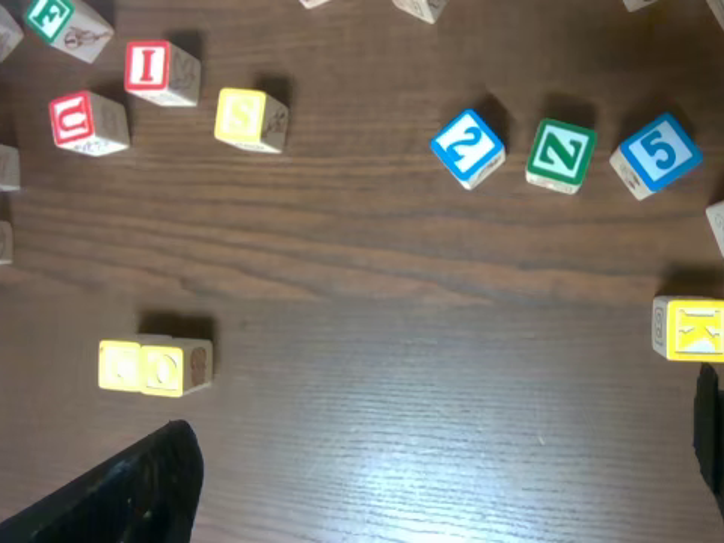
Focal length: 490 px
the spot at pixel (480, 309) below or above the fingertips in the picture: Above.
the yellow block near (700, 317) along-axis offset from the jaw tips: 0.138 metres.
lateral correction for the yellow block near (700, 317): Right: 0.132 metres.
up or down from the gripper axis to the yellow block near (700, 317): Down.
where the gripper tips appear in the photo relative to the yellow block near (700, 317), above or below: Below.
